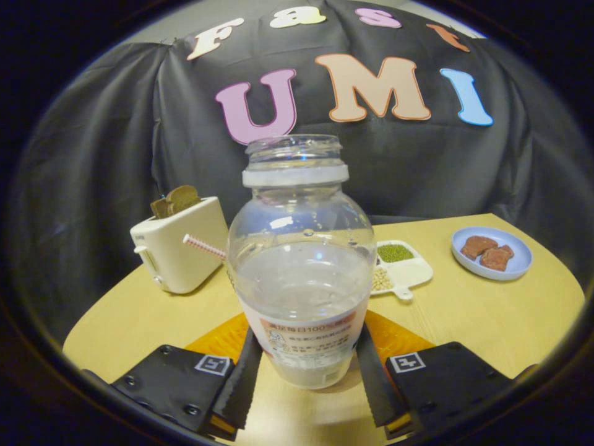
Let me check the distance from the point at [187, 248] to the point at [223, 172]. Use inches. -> Somewhere around 17.4 in.
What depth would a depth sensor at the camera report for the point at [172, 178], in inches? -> Its depth is about 29.7 in.
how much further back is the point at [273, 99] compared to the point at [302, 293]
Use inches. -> Roughly 18.8 in farther from the camera.
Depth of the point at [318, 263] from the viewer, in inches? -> The point at [318, 263] sits about 2.9 in away.
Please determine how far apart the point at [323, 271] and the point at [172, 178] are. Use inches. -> 36.0 in or so.
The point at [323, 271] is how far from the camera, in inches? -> Looks like 2.9 in.
